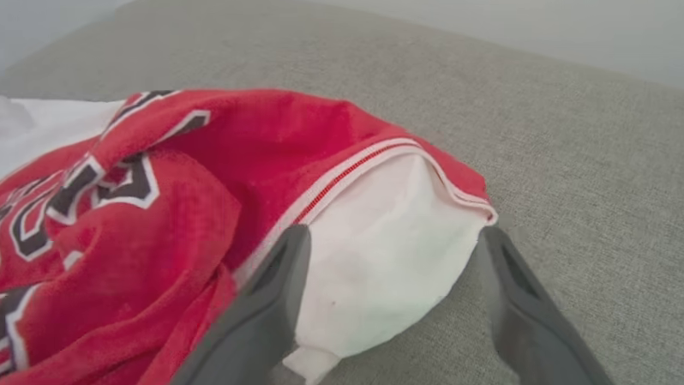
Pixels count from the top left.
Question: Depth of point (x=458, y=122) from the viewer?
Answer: approximately 26.0 centimeters

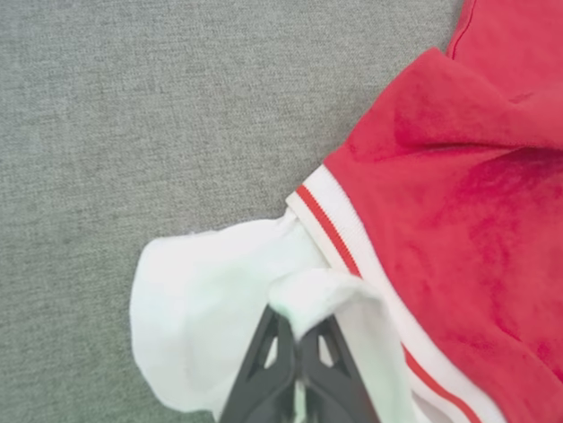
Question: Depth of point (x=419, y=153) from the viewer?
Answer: approximately 16.4 centimeters

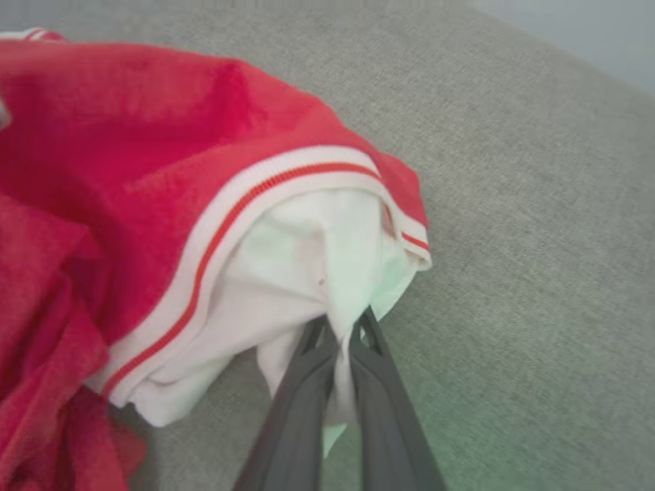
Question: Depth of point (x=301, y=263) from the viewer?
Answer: approximately 8.6 centimeters

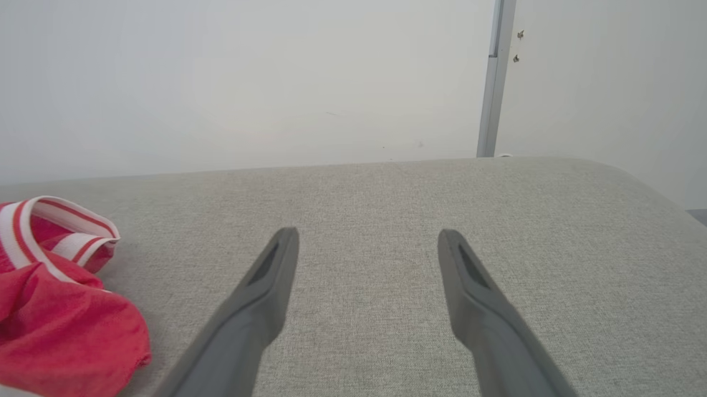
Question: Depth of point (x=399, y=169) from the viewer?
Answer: approximately 41.9 centimeters

